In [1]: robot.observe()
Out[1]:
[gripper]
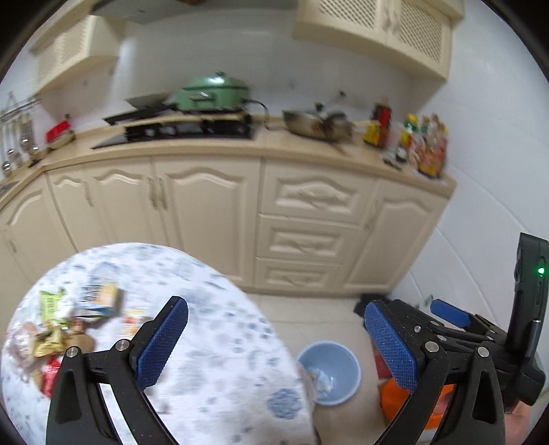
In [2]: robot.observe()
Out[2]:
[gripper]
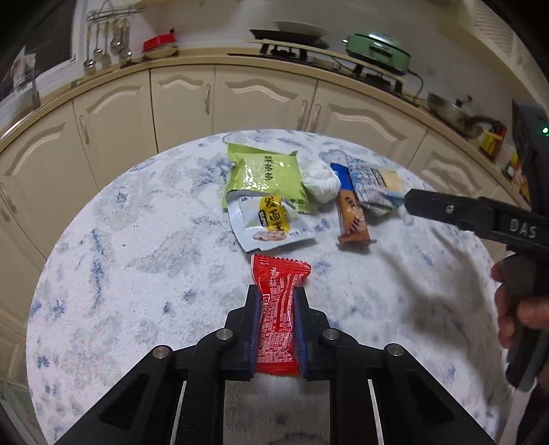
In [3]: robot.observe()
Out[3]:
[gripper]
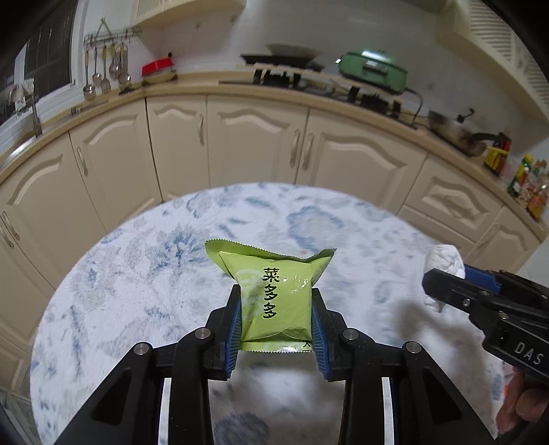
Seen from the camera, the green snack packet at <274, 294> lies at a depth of 10.6 cm.
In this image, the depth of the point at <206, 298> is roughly 18.3 cm.
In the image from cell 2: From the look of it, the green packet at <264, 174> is 21.5 cm from the camera.
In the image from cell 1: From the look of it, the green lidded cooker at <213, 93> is 63.1 cm from the camera.
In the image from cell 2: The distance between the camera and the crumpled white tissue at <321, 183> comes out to 20.7 cm.
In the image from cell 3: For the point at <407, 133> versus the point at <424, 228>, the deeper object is the point at <424, 228>.
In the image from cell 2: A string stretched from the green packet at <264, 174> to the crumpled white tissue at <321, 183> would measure 5.7 cm.
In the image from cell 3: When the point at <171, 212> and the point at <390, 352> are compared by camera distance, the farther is the point at <171, 212>.
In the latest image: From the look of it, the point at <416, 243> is 26.7 cm from the camera.
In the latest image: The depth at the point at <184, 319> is 16.4 cm.
